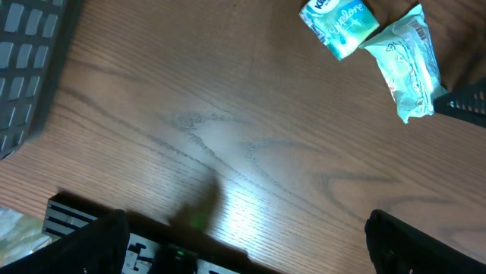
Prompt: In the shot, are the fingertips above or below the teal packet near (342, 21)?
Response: Below.

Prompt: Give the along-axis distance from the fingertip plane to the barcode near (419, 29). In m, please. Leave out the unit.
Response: 0.226

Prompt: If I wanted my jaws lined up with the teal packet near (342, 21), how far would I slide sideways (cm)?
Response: right: 10.8

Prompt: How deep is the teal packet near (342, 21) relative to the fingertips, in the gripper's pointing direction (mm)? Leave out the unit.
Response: 227

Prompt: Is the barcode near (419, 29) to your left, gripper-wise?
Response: Nope.

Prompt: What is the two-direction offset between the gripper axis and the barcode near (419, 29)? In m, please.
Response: right: 0.195; up: 0.061

